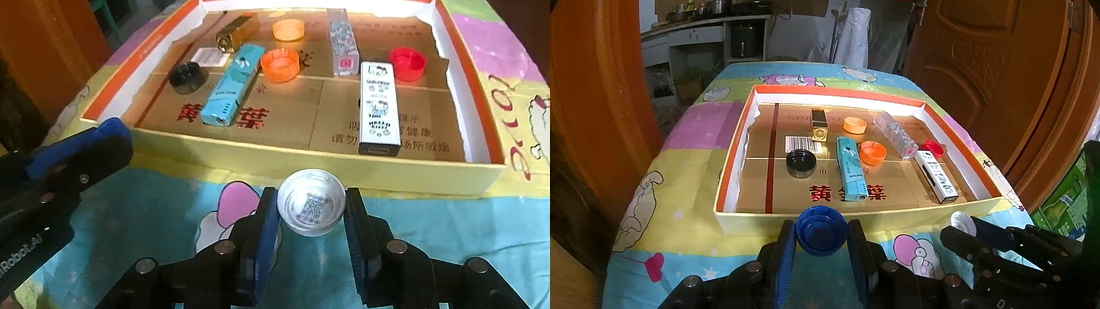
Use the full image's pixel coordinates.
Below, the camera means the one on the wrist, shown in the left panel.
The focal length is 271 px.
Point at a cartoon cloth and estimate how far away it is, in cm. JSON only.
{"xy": [471, 220], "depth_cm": 12.7}
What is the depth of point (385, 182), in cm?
13.5
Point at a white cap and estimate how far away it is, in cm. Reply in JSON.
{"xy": [312, 207], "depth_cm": 11.4}
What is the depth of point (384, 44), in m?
0.238
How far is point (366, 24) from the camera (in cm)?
26.6
